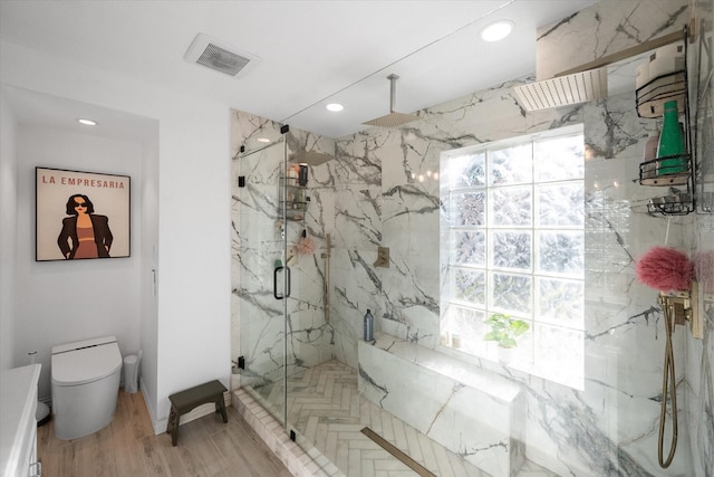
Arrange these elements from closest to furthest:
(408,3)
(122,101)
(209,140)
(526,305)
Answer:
(408,3), (526,305), (122,101), (209,140)

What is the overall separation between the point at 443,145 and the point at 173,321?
2.29 meters

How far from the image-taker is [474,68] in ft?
5.55

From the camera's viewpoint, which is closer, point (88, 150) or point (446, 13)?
point (446, 13)

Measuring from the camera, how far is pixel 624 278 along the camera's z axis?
3.54 feet

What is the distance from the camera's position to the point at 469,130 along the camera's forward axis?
5.94 ft

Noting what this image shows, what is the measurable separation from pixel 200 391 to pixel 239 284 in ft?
2.72

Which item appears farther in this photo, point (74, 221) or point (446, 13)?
point (74, 221)

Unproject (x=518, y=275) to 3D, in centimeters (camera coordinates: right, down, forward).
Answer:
(86, 20, 158)

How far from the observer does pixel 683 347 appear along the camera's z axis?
2.94 feet

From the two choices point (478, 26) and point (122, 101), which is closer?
point (478, 26)

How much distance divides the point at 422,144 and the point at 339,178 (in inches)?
25.8

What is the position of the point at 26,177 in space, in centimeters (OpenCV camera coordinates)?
(-254, -47, 227)

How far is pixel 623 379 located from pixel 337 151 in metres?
2.03

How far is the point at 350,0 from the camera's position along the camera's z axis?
1290 millimetres

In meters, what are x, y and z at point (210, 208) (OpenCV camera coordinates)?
(-1.17, -0.24, 2.35)

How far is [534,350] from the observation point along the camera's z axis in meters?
1.51

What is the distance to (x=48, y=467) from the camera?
1768 millimetres

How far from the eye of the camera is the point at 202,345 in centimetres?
232

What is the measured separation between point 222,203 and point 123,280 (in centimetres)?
128

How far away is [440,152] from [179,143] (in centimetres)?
189

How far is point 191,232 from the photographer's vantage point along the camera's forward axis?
226cm

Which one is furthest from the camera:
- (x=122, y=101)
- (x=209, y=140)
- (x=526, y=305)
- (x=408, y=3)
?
(x=209, y=140)
